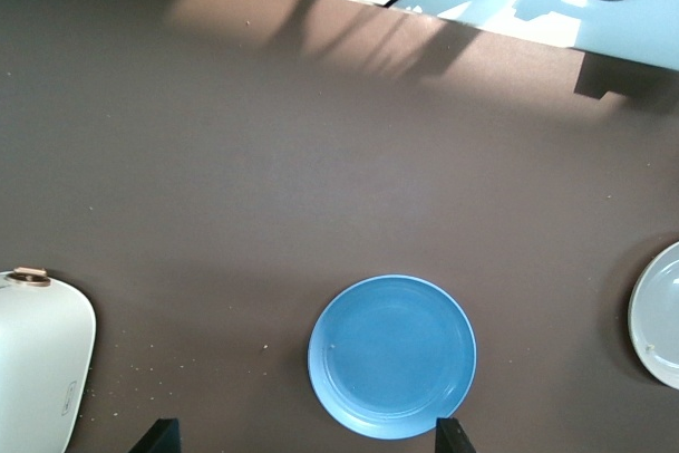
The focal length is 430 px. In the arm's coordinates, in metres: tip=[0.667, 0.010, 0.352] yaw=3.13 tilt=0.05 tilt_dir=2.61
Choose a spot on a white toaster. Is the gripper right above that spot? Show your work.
White toaster: at (35, 320)
Spot straight below the gripper: (317, 282)
Offset right in the image ≈ -0.260 m
Offset up in the image ≈ -0.012 m
Image right, in the arm's axes = (cos(yaw), sin(yaw)) = (cos(3.13), sin(3.13)) = (-1.000, 0.012)
Image up, in the arm's axes = (-sin(yaw), cos(yaw)) = (-0.012, -1.000)
Move = offset right · image right + offset up · image up = -0.260 · (-1.000, 0.012) + (-0.012) · (-0.012, -1.000) = (0.260, 0.009) m
Target = tip + move = (0.667, 0.010) + (0.260, 0.009) = (0.927, 0.019) m
Length of the move = √(0.260² + 0.009²) = 0.260 m
Lined up (within 0.02 m)? 0.260 ≥ 0.02, so no
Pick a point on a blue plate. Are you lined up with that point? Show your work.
Blue plate: at (391, 347)
Spot straight below the gripper: (317, 282)
Offset right in the image ≈ 0.089 m
Offset up in the image ≈ -0.081 m
Image right, in the arm's axes = (cos(yaw), sin(yaw)) = (cos(3.13), sin(3.13)) = (-1.000, 0.012)
Image up, in the arm's axes = (-sin(yaw), cos(yaw)) = (-0.012, -1.000)
Move = offset right · image right + offset up · image up = 0.089 · (-1.000, 0.012) + (-0.081) · (-0.012, -1.000) = (-0.088, 0.082) m
Target = tip + move = (0.667, 0.010) + (-0.088, 0.082) = (0.579, 0.092) m
Length of the move = √((-0.088)² + 0.082²) = 0.120 m
Lined up (within 0.02 m)? 0.120 ≥ 0.02, so no
